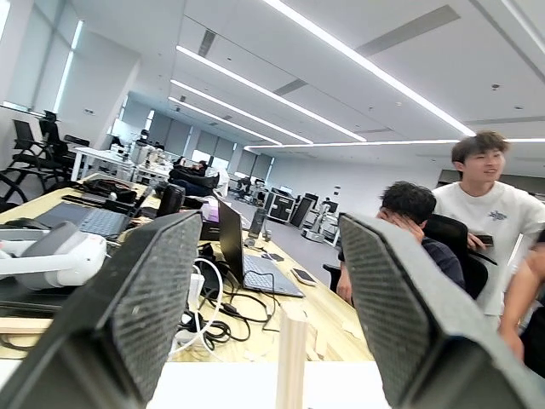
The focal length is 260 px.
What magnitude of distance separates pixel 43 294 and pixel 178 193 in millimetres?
672

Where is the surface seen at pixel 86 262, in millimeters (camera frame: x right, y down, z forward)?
(-350, 94, 489)

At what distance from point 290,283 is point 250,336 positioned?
16.46 inches

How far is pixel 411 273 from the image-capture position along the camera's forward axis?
0.060m

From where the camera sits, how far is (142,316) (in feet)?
0.197

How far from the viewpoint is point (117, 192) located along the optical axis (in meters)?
1.359

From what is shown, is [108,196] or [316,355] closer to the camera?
[316,355]

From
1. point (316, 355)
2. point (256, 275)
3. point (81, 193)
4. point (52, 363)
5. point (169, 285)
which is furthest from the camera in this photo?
point (81, 193)

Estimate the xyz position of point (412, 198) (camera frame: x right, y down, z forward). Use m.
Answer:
(0.557, -0.056, 1.017)

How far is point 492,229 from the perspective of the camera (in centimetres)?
116.8

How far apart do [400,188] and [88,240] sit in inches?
41.40

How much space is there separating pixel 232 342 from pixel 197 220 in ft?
1.768

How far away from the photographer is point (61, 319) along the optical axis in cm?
4.8

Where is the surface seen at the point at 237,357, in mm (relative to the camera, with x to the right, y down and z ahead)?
(-68, 289, 514)

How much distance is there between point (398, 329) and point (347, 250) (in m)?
0.032

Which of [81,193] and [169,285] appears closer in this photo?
[169,285]

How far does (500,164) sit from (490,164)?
4.5cm

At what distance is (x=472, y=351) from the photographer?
4.7 centimetres

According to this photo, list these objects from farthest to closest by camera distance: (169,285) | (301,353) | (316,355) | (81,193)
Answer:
(81,193)
(316,355)
(301,353)
(169,285)

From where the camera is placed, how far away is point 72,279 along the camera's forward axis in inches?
18.71

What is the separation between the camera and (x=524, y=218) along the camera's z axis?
112.0cm

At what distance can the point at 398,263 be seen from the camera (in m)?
0.063

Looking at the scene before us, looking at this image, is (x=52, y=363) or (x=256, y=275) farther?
(x=256, y=275)
